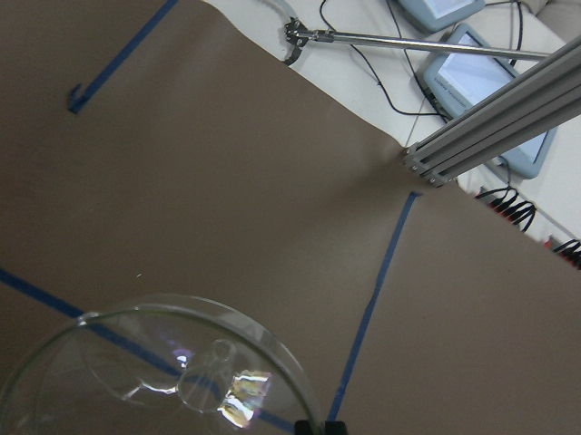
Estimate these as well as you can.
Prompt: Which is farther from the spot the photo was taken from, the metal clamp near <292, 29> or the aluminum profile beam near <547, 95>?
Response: The metal clamp

